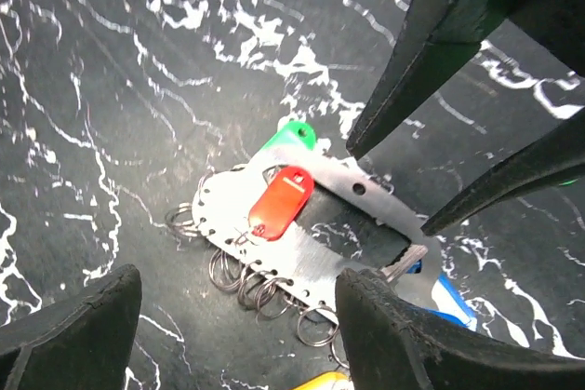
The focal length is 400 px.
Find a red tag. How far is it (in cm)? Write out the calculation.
Pixel: (278, 205)
Endpoints: (256, 236), (304, 169)
Apparent size = sqrt((304 - 256)^2 + (236 - 169)^2) = 82 px
True size ≈ 4.8 cm
Depth = focal length * true size / apparent size = 400 * 4.8 / 82 = 23.4 cm
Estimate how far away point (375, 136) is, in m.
0.16
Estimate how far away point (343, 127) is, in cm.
25.2
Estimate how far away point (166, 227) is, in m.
0.23
